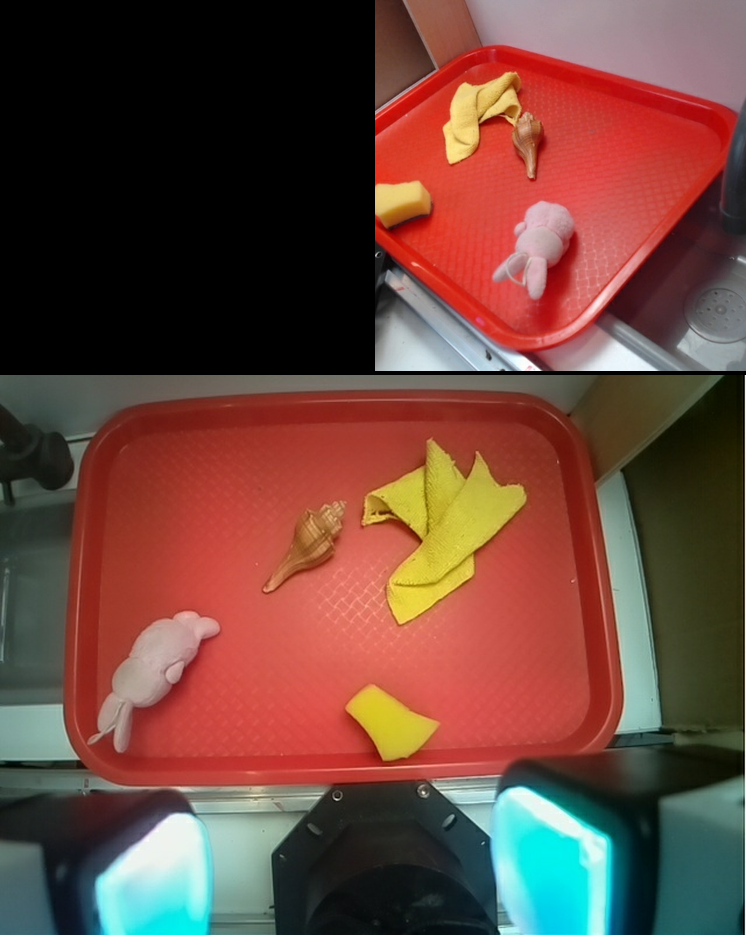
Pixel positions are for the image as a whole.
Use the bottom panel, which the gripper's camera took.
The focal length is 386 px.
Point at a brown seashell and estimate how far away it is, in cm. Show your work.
Pixel: (309, 544)
Opposite edges: (291, 540), (328, 560)
Span in pixels = √((328 − 291)² + (560 − 540)²) = 42 px
Physical span ≈ 3.2 cm
Distance = focal length × physical span / span in pixels = 386 × 3.2 / 42 = 29.4 cm
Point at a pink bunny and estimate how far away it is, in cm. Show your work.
Pixel: (155, 668)
Opposite edges: (93, 743), (195, 612)
Span in pixels = √((195 − 93)² + (743 − 612)²) = 166 px
Physical span ≈ 12.2 cm
Distance = focal length × physical span / span in pixels = 386 × 12.2 / 166 = 28.4 cm
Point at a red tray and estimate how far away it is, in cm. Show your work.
Pixel: (571, 703)
Opposite edges: (68, 598), (608, 576)
Span in pixels = √((608 − 68)² + (598 − 576)²) = 540 px
Physical span ≈ 43.3 cm
Distance = focal length × physical span / span in pixels = 386 × 43.3 / 540 = 31.0 cm
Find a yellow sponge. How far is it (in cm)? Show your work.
Pixel: (391, 720)
Opposite edges: (347, 704), (421, 747)
Span in pixels = √((421 − 347)² + (747 − 704)²) = 86 px
Physical span ≈ 6.0 cm
Distance = focal length × physical span / span in pixels = 386 × 6.0 / 86 = 26.9 cm
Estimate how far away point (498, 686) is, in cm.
30.9
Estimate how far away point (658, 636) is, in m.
0.328
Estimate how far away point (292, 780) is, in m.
0.270
